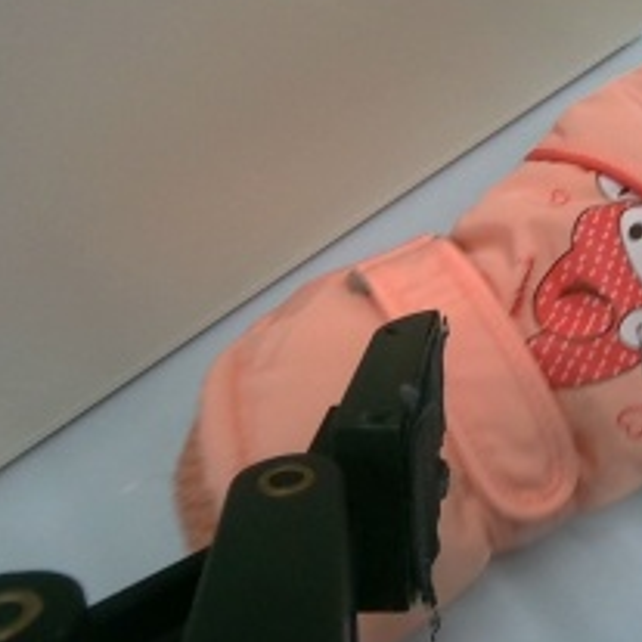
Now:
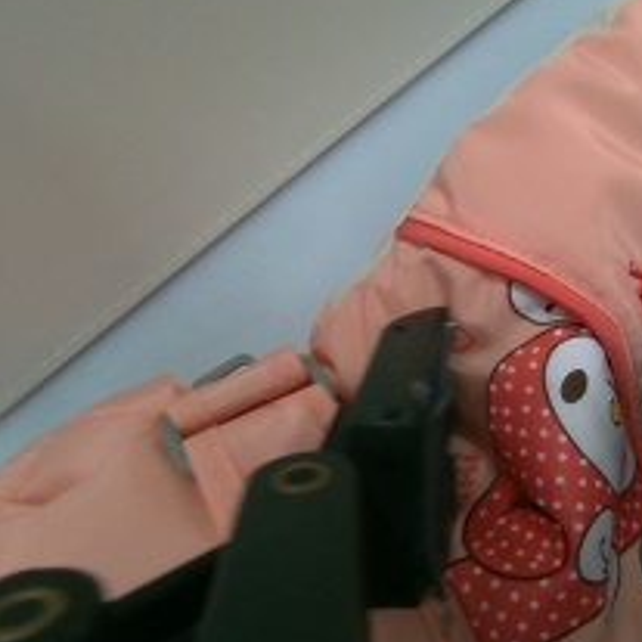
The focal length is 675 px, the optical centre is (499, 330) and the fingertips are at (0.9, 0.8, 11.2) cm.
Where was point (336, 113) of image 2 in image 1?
[471, 129]
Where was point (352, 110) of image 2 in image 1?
[481, 129]
